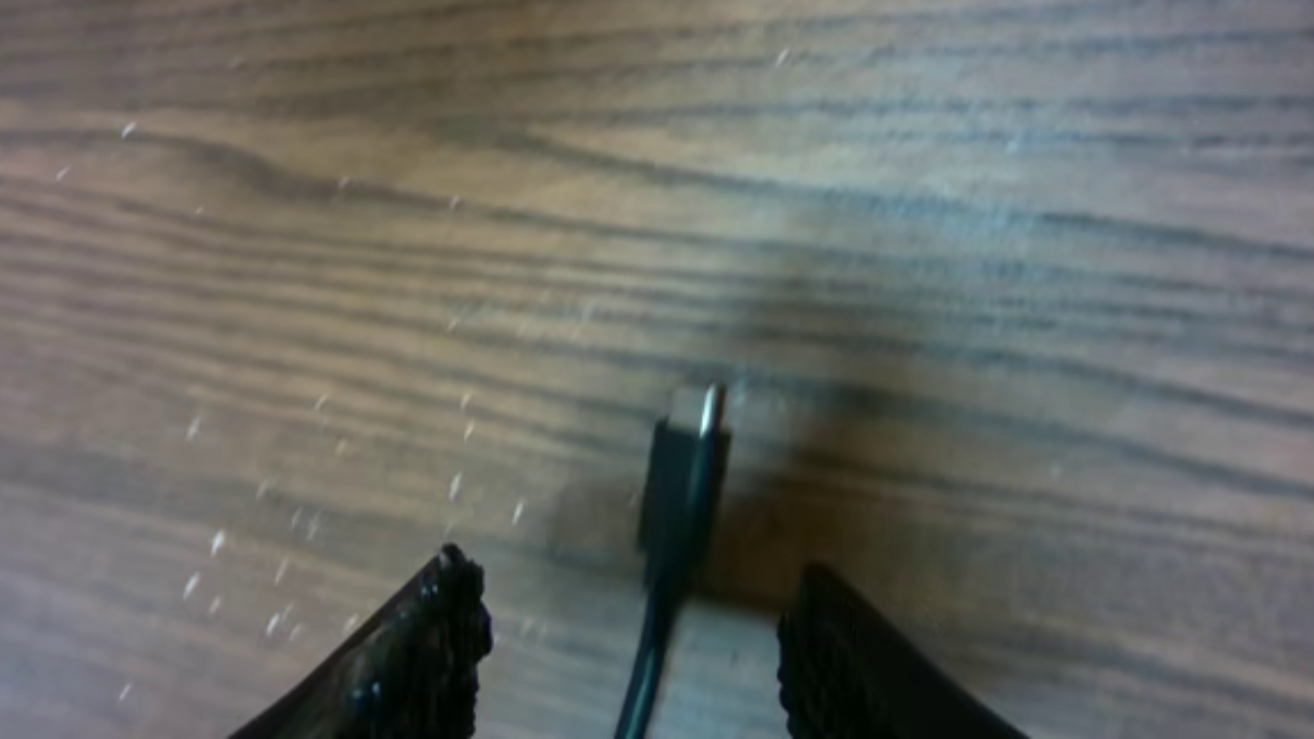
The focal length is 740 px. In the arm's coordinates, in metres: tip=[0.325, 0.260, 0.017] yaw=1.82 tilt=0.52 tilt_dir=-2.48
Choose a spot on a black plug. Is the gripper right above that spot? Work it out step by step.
Black plug: pixel (683, 481)
Going straight down, the gripper lands at: (685, 546)
Offset right in the image ~ 0.000 m
Offset up in the image ~ 0.011 m
Image right, in the arm's axes = (cos(yaw), sin(yaw)) = (cos(1.82), sin(1.82)) = (-0.247, 0.969)
Image up, in the arm's axes = (-sin(yaw), cos(yaw)) = (-0.969, -0.247)
Move = offset right * image right + offset up * image up = 0.000 * (-0.247, 0.969) + 0.011 * (-0.969, -0.247) = (-0.011, -0.003) m
New position = tip + move = (0.325, 0.260) + (-0.011, -0.003) = (0.314, 0.257) m
Length of the move = sqrt((-0.011)**2 + (-0.003)**2) = 0.011 m
Lined up (within 0.02 m)? 0.011 < 0.02, so yes
